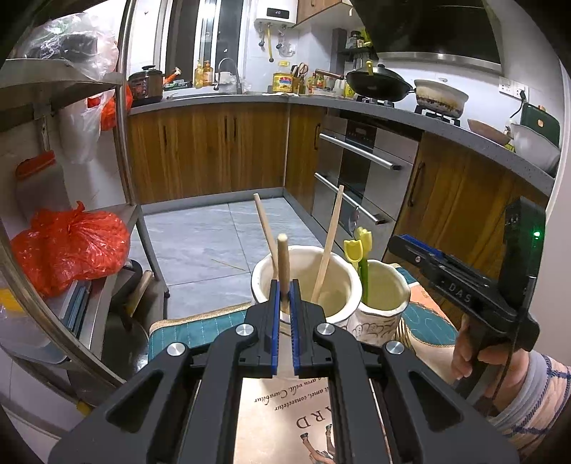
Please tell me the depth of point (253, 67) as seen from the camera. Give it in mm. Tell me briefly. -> Looks like 1499mm.
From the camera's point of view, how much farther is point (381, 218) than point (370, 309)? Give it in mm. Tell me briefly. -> 569mm more distance.
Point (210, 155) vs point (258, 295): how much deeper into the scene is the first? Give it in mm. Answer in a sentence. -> Point (210, 155) is farther by 1197mm.
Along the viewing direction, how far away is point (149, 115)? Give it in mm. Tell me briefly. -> Maybe 1032mm.
